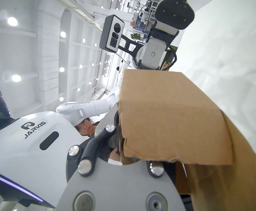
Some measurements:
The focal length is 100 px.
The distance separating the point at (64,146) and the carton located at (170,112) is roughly 36.0 cm.
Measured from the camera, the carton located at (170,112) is 7.1 cm away.
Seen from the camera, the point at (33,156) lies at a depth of 23.2 cm.
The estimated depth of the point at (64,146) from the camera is 30.5 cm.
